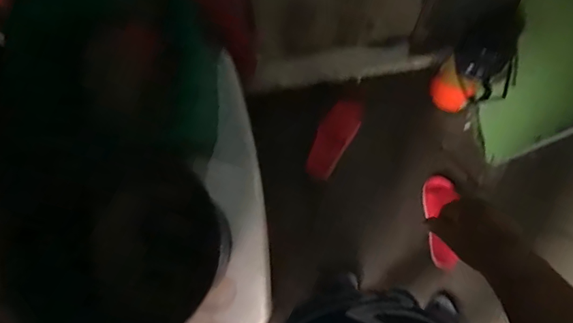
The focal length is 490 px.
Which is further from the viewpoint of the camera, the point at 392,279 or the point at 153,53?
the point at 392,279

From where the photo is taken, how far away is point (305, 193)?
1.472m

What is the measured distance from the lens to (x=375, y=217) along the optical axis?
1.406 meters

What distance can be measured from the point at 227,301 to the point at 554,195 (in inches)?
42.83

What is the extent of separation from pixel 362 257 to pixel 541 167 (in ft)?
2.205

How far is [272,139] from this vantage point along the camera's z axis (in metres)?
1.501

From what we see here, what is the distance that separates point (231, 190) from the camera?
998mm

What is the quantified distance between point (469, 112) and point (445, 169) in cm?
17.8

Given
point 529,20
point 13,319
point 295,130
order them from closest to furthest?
point 13,319 → point 529,20 → point 295,130

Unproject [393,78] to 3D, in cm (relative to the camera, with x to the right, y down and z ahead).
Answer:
(31.7, -24.8, 141.1)

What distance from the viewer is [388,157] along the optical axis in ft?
4.666

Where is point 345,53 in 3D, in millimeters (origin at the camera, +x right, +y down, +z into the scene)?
(178, -325, 1439)

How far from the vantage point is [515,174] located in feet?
5.009

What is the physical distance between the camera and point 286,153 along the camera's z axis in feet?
4.899

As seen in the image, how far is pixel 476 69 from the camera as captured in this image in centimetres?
111.7

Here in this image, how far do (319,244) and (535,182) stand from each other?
73.0cm

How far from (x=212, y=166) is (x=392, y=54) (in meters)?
0.678

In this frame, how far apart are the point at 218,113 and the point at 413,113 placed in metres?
0.635

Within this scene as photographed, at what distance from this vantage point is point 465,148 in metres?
1.375

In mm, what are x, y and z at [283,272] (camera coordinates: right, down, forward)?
(-6, 323, 1449)

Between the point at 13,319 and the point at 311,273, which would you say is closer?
the point at 13,319

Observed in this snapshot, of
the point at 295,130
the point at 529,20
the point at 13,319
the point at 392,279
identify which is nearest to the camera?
the point at 13,319
